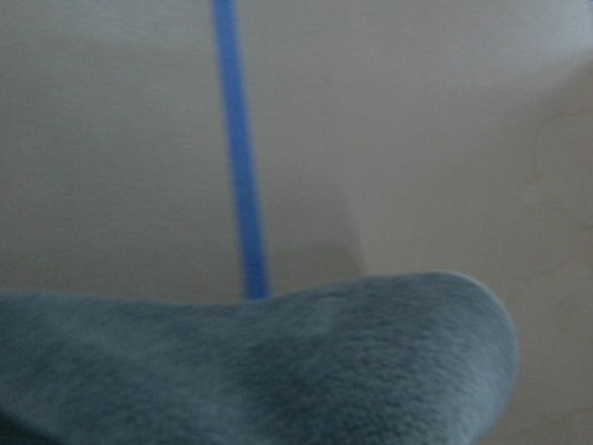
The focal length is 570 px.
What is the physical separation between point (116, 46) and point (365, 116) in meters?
0.113

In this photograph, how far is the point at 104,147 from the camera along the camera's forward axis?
0.213 metres

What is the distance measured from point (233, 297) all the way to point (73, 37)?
115 millimetres

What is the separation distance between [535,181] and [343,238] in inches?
5.08

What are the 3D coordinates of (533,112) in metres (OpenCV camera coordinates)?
(0.136, -0.063, 0.317)

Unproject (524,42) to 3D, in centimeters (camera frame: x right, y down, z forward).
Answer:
(13.6, -10.7, 32.8)

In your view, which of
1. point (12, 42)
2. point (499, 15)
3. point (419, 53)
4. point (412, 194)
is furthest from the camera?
point (499, 15)

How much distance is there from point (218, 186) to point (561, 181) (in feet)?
0.658

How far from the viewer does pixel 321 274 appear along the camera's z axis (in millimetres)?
239

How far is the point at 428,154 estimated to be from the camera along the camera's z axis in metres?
0.278

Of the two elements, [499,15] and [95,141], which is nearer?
[95,141]

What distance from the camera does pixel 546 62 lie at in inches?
13.09

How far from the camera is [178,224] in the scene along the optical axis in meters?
0.218

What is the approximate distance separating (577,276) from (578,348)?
0.125 ft

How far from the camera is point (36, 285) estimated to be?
0.194 metres

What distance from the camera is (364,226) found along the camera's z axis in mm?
253

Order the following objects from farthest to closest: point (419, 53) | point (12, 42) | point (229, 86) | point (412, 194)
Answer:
1. point (419, 53)
2. point (412, 194)
3. point (229, 86)
4. point (12, 42)

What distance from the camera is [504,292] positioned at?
0.279 metres

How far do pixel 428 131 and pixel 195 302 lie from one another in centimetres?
14.4

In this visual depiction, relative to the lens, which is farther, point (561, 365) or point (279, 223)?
point (561, 365)

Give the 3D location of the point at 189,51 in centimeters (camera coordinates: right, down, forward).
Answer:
(-4.4, -7.1, 23.5)

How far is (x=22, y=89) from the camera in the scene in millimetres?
205
